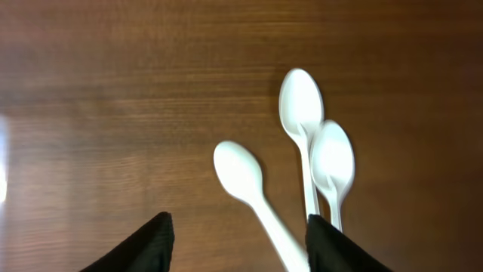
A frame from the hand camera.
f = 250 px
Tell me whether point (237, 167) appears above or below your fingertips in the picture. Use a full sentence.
Point (237, 167) appears above the fingertips in the picture.

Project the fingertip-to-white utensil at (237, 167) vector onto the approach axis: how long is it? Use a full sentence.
Looking down the gripper's axis, the fingertips are behind the white utensil at (237, 167) by 10.3 centimeters.

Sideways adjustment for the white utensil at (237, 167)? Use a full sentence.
Lining my fingers up with the white utensil at (237, 167) takes a sideways move of 0.2 centimeters left.

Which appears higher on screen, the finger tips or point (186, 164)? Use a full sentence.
In the shot, point (186, 164) appears higher than the finger tips.

